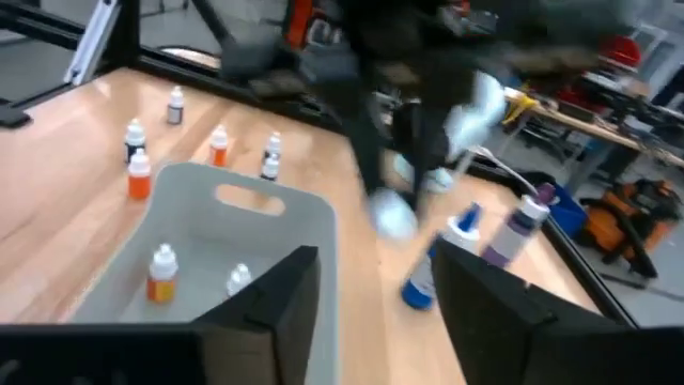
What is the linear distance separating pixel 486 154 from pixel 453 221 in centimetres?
43.2

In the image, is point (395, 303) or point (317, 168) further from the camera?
point (317, 168)

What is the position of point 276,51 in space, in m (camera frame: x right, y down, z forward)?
(-0.035, -0.073, 0.177)

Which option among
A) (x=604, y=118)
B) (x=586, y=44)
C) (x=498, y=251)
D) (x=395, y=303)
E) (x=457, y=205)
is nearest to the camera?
(x=586, y=44)

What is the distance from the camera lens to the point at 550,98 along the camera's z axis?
2.279m

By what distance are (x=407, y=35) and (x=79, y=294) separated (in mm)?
267

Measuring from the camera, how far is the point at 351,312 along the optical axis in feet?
0.989

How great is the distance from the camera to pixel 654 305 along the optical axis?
2024 millimetres

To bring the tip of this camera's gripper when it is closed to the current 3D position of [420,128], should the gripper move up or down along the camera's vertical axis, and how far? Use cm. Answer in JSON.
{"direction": "up", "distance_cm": 4.9}

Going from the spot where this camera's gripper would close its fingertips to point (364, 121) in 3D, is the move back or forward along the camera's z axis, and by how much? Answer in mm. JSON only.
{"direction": "forward", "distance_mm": 60}

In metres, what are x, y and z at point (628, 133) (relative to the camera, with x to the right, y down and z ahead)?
(1.967, -0.419, 2.371)

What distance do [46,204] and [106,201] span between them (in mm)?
42

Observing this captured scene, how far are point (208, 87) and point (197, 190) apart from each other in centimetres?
35.4

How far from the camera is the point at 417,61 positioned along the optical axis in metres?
0.153

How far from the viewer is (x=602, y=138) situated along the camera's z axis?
2219mm

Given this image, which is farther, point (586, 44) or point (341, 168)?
point (341, 168)

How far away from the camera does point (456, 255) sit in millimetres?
93

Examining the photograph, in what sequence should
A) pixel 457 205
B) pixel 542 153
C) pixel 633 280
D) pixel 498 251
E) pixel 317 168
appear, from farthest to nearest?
pixel 542 153, pixel 633 280, pixel 457 205, pixel 317 168, pixel 498 251

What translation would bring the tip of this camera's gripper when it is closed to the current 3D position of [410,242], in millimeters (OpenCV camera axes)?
(70, 39, 306)

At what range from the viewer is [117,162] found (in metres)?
0.362

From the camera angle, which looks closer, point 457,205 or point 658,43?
point 457,205

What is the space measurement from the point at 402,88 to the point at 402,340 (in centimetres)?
21.1

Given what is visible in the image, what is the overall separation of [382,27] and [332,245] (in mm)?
162

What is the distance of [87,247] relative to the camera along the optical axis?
0.269 meters

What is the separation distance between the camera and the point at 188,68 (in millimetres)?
579

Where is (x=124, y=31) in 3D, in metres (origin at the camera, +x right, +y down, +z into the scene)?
(-0.333, -0.246, 0.521)

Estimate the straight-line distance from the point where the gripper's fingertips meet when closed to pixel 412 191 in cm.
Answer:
6.5
